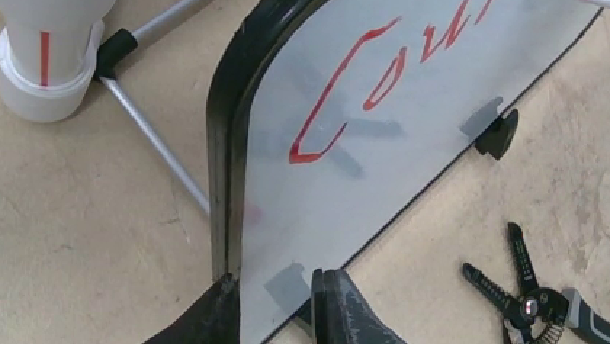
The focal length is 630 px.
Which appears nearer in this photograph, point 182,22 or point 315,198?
point 315,198

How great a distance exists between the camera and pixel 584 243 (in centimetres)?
38.6

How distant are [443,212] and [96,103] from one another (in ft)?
0.62

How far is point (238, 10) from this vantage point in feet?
1.04

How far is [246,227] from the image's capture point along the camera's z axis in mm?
138

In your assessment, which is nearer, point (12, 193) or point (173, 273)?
point (12, 193)

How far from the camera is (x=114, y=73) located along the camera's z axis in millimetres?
282

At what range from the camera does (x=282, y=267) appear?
0.19 meters

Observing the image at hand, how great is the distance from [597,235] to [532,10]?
9.21 inches

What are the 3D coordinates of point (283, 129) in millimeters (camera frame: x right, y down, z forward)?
(-4, -8, 116)

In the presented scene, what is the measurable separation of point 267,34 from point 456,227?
10.95 inches

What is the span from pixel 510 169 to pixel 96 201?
23.5 centimetres

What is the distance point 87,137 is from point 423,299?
0.19m

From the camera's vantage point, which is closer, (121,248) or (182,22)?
(121,248)

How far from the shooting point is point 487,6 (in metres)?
0.16

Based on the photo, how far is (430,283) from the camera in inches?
13.16

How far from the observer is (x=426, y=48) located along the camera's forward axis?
0.15 meters

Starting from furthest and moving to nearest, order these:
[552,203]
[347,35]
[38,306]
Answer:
[552,203]
[38,306]
[347,35]

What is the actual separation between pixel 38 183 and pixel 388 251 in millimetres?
172

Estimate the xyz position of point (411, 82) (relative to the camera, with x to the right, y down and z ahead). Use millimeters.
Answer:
(27, -23, 158)

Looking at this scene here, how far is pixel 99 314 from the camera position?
266 mm

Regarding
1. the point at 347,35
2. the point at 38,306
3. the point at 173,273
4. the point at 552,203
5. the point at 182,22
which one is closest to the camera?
the point at 347,35

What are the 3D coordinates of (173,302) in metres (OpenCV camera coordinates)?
(-0.058, 0.058, 0.279)
